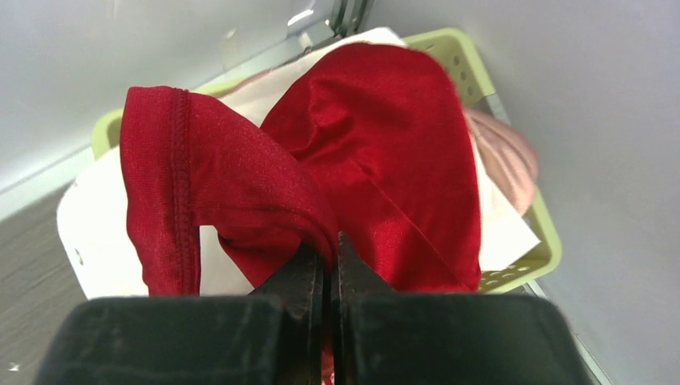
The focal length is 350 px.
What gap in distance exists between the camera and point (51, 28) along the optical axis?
206 mm

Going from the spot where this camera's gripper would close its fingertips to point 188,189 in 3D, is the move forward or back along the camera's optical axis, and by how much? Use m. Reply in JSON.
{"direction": "back", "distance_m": 0.038}

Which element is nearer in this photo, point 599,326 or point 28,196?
point 28,196

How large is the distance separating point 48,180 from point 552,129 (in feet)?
1.36

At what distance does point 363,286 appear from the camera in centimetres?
8.6

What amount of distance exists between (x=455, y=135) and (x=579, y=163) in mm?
152

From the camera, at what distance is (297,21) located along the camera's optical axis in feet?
1.19

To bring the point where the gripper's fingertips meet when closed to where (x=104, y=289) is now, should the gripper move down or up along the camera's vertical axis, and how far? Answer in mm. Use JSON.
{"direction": "down", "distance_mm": 36}

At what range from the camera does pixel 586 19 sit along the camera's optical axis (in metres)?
0.20

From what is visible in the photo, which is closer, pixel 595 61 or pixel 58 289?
pixel 595 61

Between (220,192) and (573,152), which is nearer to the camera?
(220,192)

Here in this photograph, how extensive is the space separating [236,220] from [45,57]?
8.31 inches

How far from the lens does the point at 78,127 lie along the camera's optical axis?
0.29 m

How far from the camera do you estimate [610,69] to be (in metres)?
0.20

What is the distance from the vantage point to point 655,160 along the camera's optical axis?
0.21 meters

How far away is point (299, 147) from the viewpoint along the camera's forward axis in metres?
0.16

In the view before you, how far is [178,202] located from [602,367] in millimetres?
437

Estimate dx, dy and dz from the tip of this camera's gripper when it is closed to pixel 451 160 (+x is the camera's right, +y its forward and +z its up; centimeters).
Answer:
(5.7, 1.4, 3.5)

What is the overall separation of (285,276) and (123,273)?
0.509ft

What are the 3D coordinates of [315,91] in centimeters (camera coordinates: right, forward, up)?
(-0.9, 16.1, 4.9)

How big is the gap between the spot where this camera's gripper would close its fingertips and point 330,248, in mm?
33

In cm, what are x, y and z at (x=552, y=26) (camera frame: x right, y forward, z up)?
(13.7, 21.7, 10.8)

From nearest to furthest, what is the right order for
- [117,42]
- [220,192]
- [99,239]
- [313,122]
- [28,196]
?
[220,192], [313,122], [99,239], [117,42], [28,196]

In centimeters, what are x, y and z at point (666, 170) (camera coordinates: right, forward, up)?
(20.1, 20.8, 1.6)

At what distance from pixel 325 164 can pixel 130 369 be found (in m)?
0.13

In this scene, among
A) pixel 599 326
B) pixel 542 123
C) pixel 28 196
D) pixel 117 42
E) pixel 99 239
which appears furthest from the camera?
pixel 599 326

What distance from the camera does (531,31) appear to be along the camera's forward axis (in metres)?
0.23
